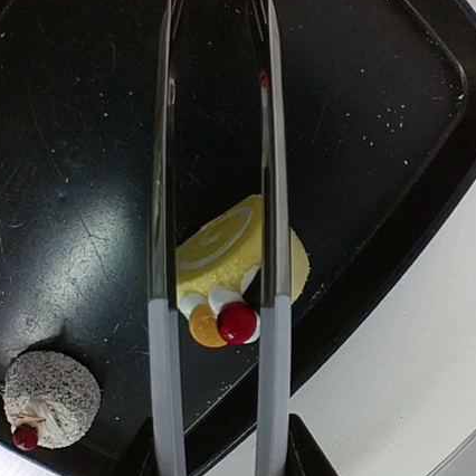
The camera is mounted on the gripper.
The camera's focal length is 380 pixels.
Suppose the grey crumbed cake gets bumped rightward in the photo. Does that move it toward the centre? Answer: yes
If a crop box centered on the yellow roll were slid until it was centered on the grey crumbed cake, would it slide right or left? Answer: left
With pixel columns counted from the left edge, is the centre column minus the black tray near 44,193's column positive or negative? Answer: positive
